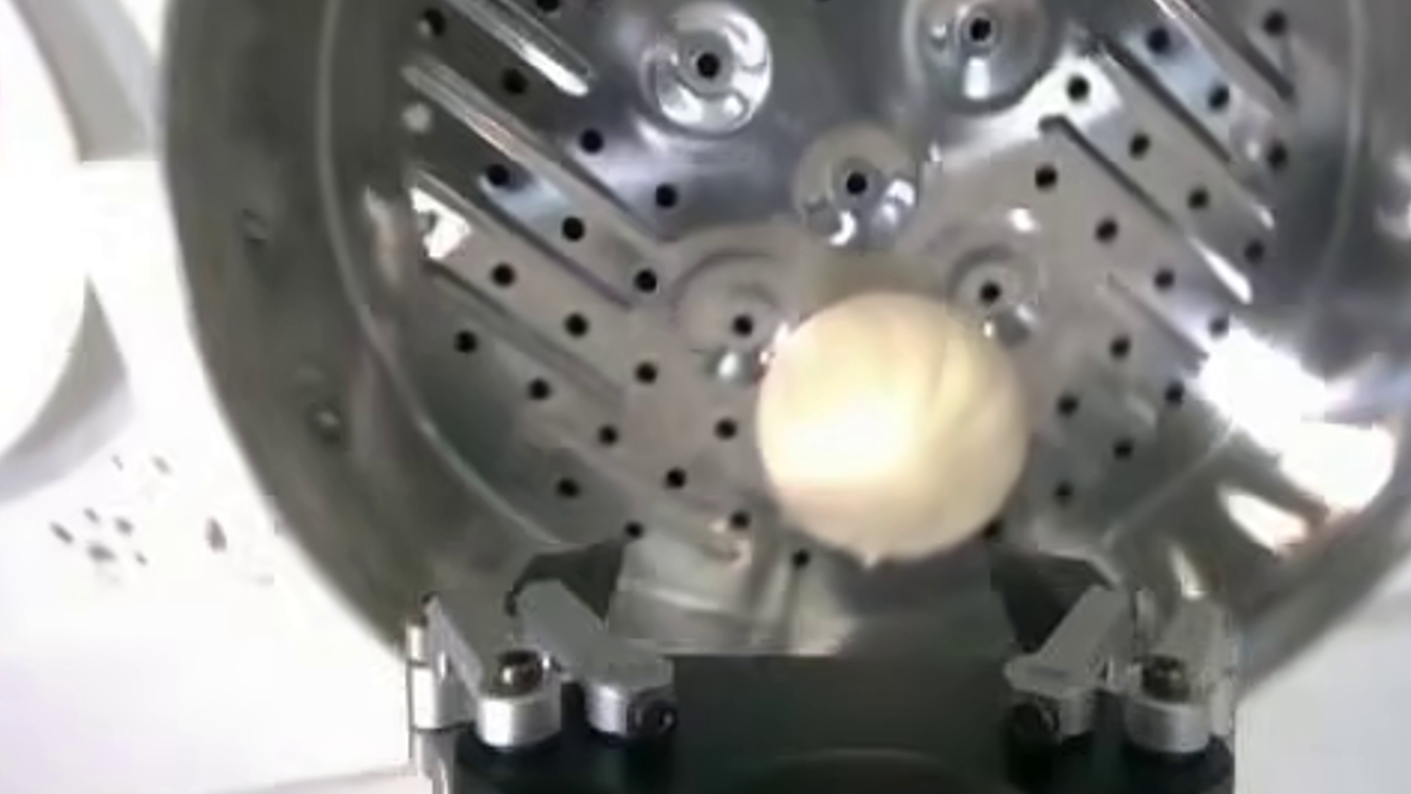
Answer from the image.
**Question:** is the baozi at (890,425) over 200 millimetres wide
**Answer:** No.

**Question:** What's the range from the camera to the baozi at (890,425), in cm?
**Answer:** About 24.9 centimetres.

